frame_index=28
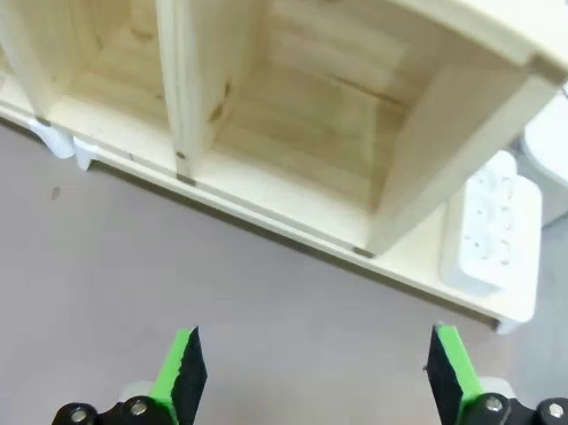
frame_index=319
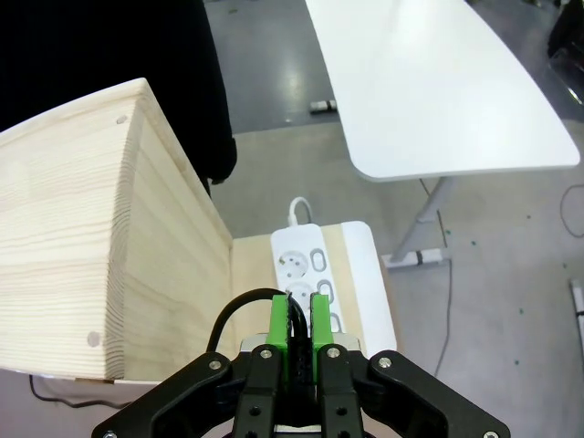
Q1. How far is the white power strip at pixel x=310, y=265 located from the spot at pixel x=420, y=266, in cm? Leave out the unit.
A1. 114.8

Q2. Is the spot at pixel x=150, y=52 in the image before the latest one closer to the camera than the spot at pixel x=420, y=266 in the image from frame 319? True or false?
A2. true

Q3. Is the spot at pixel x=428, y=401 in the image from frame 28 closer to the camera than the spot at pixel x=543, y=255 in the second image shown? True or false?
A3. true

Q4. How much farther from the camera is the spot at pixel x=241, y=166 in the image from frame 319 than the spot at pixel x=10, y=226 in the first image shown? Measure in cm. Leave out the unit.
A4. 131.2

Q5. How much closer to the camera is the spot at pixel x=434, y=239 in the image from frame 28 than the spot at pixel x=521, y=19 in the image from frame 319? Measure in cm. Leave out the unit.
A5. 197.9

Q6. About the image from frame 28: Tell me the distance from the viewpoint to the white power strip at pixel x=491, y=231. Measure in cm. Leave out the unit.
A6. 40.0

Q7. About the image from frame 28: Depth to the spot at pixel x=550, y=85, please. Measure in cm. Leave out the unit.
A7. 16.2

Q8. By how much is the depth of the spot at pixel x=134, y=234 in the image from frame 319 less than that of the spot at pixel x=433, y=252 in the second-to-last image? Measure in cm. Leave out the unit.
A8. 23.9

